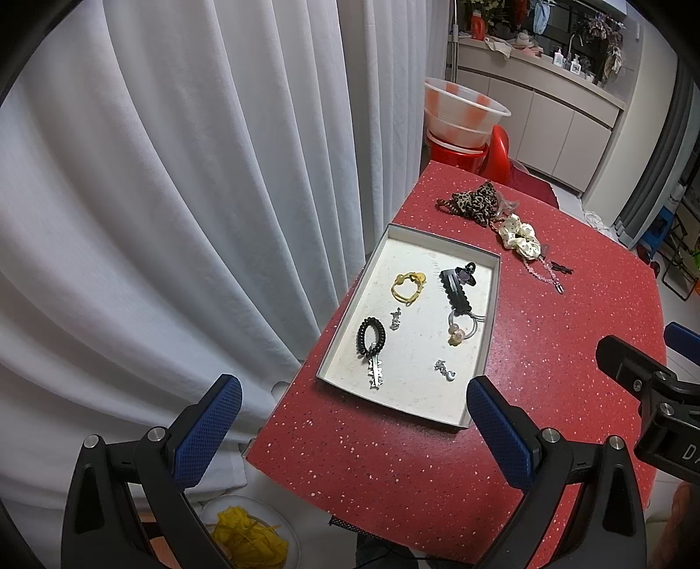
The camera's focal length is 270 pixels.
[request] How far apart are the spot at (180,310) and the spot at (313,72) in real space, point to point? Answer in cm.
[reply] 47.1 centimetres
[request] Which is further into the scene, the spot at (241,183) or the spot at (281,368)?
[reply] the spot at (281,368)
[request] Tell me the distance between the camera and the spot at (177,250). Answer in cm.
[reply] 31.4 centimetres
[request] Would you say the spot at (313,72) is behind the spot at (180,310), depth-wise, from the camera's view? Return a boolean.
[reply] false
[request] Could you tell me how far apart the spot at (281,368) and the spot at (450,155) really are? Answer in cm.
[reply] 120.9 centimetres
